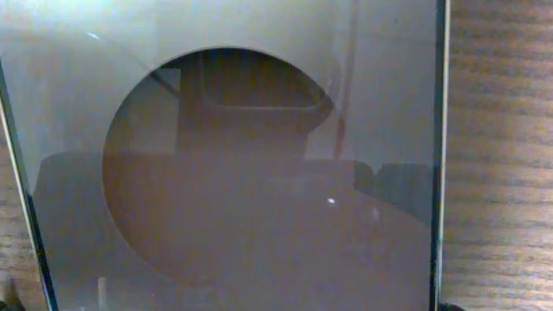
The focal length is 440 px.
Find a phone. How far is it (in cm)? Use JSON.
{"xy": [218, 62], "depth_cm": 8.1}
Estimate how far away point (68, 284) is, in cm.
9.3
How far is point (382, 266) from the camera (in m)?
0.092
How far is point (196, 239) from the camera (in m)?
0.090
